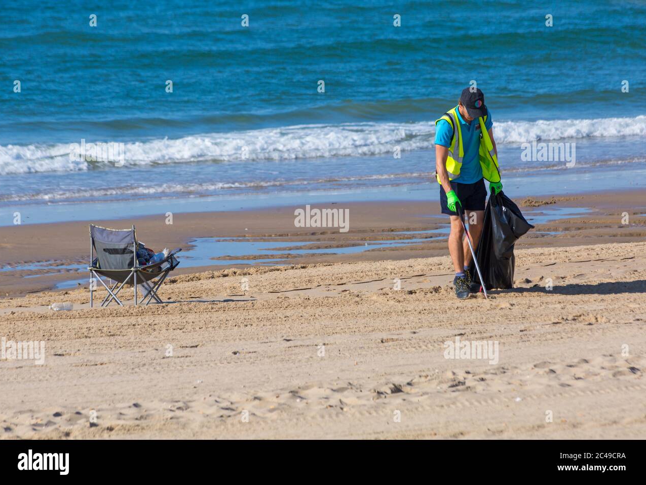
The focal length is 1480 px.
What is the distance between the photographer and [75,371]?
29.9ft

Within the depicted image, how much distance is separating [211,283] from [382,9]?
5283cm

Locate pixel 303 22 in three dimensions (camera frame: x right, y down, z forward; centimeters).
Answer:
(-84, -933, 6272)

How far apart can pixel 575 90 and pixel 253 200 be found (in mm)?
28498

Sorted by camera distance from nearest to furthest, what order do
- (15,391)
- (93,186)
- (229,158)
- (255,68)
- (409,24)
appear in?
(15,391)
(93,186)
(229,158)
(255,68)
(409,24)

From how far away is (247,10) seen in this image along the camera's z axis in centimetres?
6375

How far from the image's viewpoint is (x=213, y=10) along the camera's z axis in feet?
210

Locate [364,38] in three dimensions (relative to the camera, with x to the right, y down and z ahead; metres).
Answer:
(1.69, -8.27, 60.00)

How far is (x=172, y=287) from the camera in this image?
14327mm

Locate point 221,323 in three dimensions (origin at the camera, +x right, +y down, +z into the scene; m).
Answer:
(-0.76, 0.61, 11.13)

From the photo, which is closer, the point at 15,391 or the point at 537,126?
the point at 15,391

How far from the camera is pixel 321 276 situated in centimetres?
1444

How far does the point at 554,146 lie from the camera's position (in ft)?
120

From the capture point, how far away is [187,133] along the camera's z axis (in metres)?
38.4

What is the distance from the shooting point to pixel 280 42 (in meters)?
58.3

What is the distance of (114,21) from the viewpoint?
60.5 m

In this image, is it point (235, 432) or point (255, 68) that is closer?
point (235, 432)

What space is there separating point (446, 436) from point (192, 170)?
2437 cm

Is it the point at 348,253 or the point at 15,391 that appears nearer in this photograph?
the point at 15,391

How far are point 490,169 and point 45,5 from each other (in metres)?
52.1

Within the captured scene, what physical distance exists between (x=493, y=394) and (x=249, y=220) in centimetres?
1299

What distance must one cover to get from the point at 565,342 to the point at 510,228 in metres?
2.66

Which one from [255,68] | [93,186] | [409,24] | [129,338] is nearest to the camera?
[129,338]
